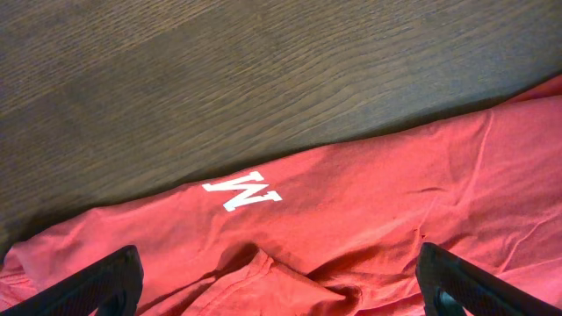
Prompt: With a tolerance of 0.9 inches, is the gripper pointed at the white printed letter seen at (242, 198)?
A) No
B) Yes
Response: A

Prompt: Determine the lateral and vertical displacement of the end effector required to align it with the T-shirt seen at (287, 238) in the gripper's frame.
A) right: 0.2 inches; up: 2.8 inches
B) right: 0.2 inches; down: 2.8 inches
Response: B

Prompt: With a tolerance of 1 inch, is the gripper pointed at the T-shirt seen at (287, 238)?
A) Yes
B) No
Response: B

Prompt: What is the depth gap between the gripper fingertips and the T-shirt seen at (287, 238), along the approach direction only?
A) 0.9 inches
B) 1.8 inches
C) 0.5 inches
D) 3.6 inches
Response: D

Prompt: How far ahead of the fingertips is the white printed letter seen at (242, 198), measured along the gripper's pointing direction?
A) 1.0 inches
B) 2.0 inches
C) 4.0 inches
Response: C

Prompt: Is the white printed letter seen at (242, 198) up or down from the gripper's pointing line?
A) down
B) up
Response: A

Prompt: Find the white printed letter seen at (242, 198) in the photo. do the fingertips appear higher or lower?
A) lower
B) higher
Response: A

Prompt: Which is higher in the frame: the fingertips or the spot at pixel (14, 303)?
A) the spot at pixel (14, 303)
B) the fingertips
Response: B

